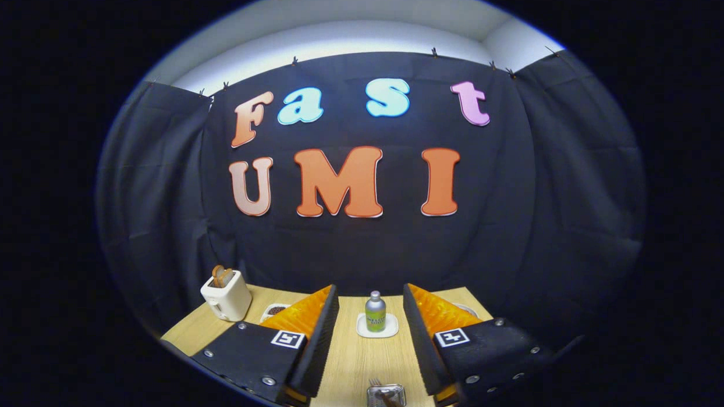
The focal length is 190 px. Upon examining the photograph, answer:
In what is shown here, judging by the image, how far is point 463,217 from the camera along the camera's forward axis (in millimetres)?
711

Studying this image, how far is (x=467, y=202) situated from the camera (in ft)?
2.305

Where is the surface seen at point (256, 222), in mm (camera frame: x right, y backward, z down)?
(-514, -829, 101)

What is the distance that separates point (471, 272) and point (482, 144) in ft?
2.206

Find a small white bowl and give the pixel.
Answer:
(276, 310)

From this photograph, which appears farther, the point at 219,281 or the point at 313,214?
the point at 313,214

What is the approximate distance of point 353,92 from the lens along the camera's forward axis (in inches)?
27.63

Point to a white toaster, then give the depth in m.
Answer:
(226, 295), 0.434 m

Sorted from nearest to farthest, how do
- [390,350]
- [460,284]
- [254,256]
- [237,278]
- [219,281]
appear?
[390,350], [219,281], [237,278], [460,284], [254,256]

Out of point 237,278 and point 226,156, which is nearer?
point 237,278

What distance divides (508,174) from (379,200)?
0.600 metres

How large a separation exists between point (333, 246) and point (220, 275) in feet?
1.619

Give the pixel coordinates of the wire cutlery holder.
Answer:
(386, 396)

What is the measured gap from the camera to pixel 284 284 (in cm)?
85.2

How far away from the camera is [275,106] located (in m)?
0.750

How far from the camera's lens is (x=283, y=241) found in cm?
82.1

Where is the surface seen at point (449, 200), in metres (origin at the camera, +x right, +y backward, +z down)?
(0.349, -0.711, -0.014)

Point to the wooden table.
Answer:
(348, 364)

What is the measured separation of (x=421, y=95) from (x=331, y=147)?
470 mm

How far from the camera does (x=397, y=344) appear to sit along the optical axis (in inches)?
15.92

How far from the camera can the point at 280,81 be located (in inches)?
28.84

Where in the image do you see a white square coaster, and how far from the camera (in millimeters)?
(391, 328), 484 millimeters
